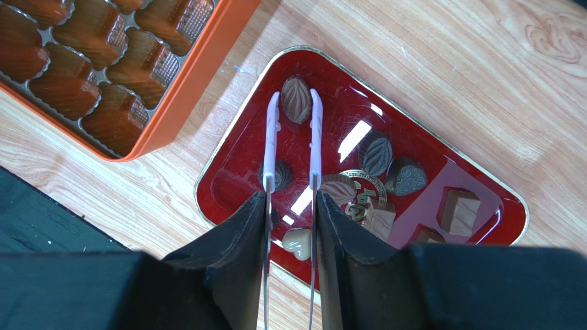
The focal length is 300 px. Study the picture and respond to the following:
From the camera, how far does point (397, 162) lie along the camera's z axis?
24.0 cm

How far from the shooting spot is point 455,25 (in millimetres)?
215

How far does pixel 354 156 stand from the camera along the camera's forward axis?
0.248 metres

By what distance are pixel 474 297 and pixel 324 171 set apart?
0.224m

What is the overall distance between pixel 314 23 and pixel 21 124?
28.0cm

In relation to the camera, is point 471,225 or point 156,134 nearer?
point 156,134

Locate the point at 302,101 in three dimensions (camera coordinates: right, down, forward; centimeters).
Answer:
(1.0, -4.8, 22.8)

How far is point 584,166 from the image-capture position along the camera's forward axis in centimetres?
23.3

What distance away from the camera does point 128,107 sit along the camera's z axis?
249 mm

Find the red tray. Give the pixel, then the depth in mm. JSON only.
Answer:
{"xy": [234, 165], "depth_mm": 257}

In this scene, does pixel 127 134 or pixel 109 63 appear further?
pixel 127 134

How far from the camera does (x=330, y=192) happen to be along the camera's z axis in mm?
241

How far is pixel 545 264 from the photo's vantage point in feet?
0.105

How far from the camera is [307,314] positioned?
297 mm

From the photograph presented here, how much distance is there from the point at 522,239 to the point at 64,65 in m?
0.396

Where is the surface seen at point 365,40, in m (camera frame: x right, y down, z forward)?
(0.057, -0.094, 0.224)

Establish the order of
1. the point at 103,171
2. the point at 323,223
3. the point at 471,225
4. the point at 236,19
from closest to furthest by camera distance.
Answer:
the point at 323,223, the point at 236,19, the point at 471,225, the point at 103,171

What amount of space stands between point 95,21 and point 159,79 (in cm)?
5.7
